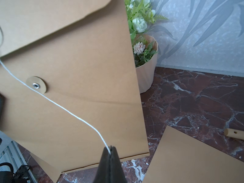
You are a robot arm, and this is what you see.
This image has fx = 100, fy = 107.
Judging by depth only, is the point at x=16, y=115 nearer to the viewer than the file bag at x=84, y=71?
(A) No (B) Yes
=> (A) No
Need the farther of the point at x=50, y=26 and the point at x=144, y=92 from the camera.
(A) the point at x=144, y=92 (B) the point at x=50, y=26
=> (A) the point at x=144, y=92
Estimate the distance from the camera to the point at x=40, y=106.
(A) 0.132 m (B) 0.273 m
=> (A) 0.132 m
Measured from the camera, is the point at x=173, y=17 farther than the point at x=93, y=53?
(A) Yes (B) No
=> (A) Yes
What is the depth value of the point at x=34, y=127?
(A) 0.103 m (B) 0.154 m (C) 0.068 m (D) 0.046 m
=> (B) 0.154 m
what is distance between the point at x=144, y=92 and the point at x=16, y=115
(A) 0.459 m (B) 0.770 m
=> (A) 0.459 m
